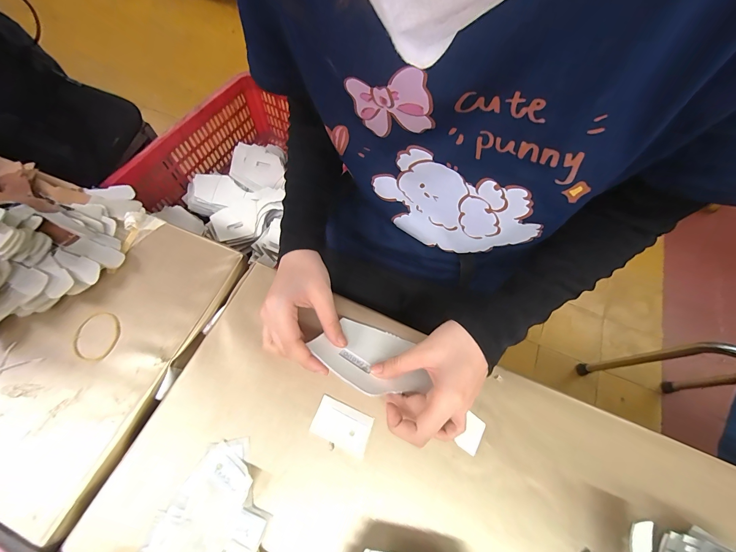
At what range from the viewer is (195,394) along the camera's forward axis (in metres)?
0.319

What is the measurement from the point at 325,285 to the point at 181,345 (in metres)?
0.167

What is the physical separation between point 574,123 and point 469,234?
0.429ft

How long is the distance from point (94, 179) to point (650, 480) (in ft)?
3.582

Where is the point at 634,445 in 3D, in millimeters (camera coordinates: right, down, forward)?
(264, 168, 317)

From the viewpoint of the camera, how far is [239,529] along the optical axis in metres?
0.266

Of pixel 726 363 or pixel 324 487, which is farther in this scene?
pixel 726 363

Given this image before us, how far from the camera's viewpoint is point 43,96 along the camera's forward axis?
0.630 meters

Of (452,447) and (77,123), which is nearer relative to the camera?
(452,447)

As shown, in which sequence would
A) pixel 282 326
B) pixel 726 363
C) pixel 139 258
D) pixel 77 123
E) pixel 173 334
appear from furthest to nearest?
pixel 726 363 > pixel 77 123 > pixel 139 258 > pixel 173 334 > pixel 282 326

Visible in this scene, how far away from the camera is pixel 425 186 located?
0.316 metres

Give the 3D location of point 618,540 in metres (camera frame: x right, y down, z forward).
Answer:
(0.216, 0.228, 0.275)

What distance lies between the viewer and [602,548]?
10.72 inches

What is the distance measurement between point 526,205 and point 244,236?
24.31 inches

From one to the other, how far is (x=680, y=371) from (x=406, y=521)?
115.3cm

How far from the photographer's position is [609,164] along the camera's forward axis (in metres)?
0.218

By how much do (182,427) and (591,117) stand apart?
416mm

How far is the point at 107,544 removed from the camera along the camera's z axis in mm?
266

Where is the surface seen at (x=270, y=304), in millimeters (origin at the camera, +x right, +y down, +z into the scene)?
(-90, 26, 293)

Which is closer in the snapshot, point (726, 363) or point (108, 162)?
point (108, 162)

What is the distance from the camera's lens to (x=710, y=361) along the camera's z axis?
3.062 feet

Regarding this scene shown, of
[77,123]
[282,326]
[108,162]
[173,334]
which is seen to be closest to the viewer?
[282,326]

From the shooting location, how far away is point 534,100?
0.710 ft
